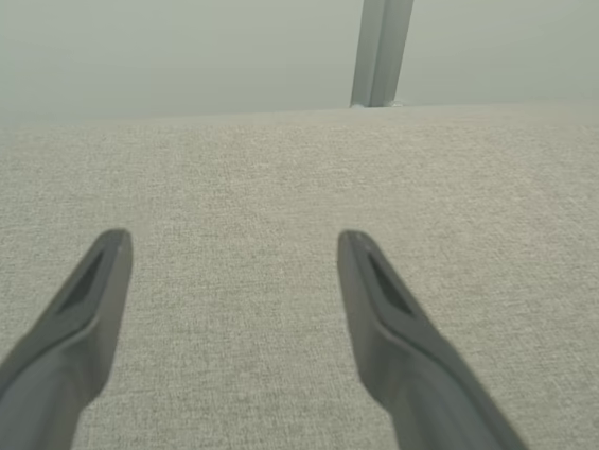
distance camera pixel [331, 227]
A rough figure will do. -> 30cm
distance camera pixel [168, 65]
A rough figure will do. -> 70cm
distance camera pixel [326, 252]
A rough figure will do. -> 28cm
distance camera pixel [263, 69]
A rough figure will do. -> 74cm
distance camera pixel [596, 280]
A rough figure will do. -> 28cm
distance camera pixel [559, 206]
A rough figure will do. -> 33cm
Find the distance between pixel [448, 394] and the camera. A rough figure will do. -> 7cm
